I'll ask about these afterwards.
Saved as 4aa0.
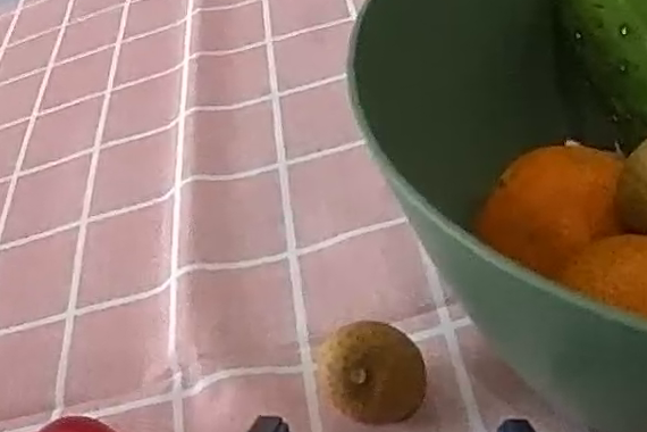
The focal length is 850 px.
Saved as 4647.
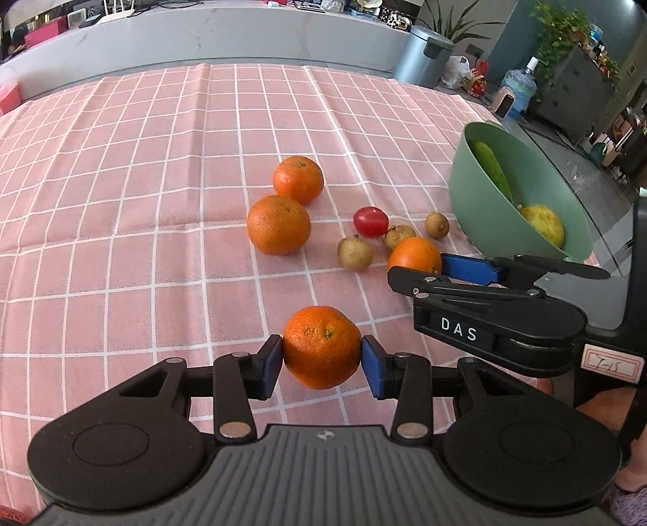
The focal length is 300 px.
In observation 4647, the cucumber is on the right.
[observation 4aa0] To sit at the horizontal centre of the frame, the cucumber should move left.
